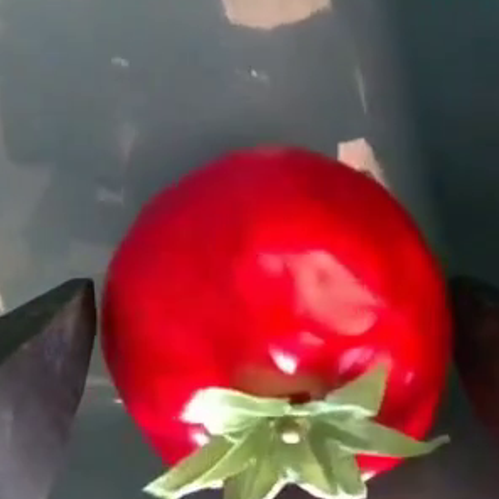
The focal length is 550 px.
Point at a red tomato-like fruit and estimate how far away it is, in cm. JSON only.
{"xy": [275, 289], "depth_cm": 8.1}
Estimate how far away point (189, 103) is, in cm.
13.3
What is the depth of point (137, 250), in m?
0.095
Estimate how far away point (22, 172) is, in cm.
13.8
